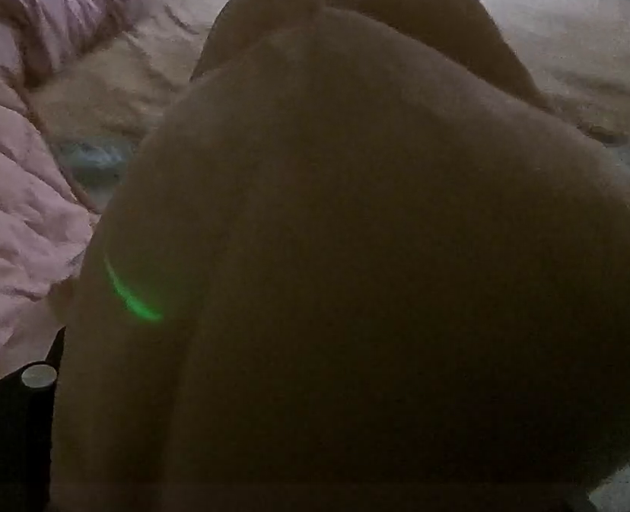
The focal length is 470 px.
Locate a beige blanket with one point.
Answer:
(618, 55)

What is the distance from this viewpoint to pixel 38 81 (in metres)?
0.89

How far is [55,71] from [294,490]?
1149 mm

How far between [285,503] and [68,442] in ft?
0.12

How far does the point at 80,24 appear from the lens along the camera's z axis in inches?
36.90

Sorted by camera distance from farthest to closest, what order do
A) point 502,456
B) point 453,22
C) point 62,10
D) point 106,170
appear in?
point 62,10
point 106,170
point 453,22
point 502,456

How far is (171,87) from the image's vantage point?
29.46 inches

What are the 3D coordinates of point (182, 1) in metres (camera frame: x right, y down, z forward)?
(-0.404, -0.822, 1.303)

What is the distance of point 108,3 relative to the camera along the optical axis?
1.00 meters

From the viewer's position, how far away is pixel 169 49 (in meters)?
0.92

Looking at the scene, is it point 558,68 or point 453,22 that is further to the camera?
point 558,68

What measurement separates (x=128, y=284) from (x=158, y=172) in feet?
0.07

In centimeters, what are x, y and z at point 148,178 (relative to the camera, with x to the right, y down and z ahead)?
(-2.9, -1.3, 7.6)

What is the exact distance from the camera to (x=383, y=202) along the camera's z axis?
58 mm

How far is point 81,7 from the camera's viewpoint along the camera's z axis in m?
0.93

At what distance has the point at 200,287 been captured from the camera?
0.205ft

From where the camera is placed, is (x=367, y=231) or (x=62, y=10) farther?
(x=62, y=10)

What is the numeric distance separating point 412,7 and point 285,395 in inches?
2.67
